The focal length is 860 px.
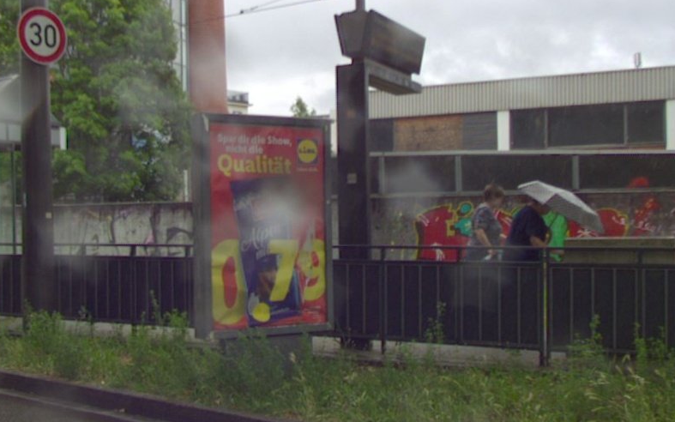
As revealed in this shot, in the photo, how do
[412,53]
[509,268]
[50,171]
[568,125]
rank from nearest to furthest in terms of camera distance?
[509,268]
[412,53]
[568,125]
[50,171]

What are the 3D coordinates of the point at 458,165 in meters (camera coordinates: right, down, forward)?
(2.35, -0.89, 17.64)

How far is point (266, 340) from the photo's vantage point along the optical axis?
6.97m

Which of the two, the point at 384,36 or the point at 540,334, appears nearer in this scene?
the point at 540,334

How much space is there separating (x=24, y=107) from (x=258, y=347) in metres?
5.87

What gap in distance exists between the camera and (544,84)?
2344 centimetres

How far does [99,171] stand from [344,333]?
25707 mm

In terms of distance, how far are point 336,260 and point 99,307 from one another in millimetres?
3010

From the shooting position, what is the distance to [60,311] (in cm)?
936

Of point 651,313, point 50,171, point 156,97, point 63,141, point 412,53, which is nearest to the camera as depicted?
point 651,313

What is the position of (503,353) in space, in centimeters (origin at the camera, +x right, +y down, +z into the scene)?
(145, 124, 790)

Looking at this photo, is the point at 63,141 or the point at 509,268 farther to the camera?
the point at 63,141

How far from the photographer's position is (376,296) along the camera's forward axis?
7.96 m

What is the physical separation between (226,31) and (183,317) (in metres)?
3.06

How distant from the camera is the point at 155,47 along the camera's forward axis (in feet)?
107

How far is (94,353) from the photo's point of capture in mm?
7803

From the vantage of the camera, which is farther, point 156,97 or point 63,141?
point 156,97

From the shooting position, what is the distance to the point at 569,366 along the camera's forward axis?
7.32 meters

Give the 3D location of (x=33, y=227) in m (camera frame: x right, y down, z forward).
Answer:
(-8.04, 0.42, 21.76)

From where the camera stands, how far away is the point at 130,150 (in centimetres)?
3257

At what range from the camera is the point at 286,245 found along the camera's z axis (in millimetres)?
7442

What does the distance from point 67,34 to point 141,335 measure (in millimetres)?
3463

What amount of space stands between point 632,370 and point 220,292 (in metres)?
3.14
